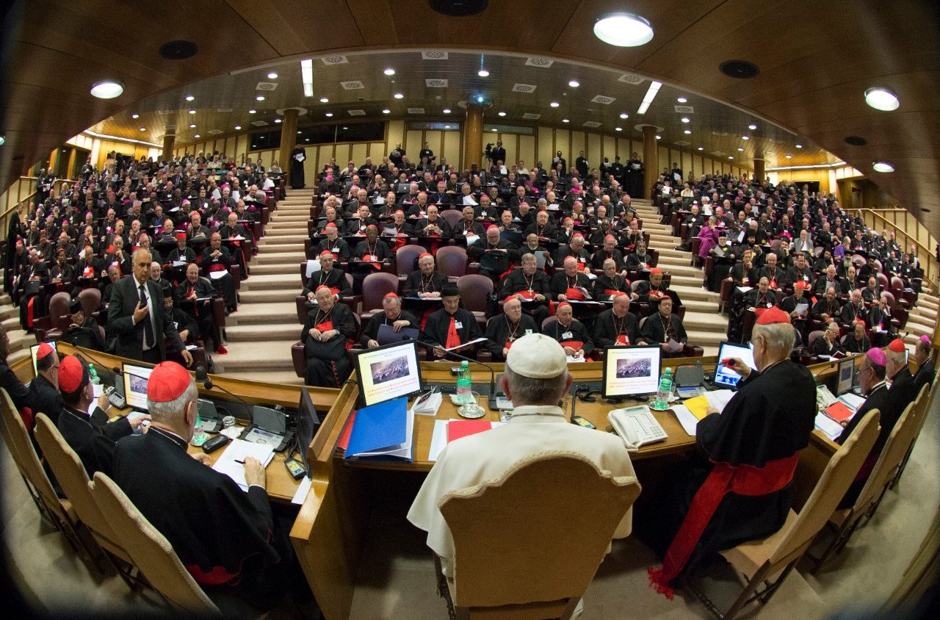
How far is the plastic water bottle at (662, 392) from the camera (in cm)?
306.5
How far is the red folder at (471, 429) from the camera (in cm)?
252.3
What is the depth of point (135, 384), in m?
2.943
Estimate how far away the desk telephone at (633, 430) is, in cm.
261.1
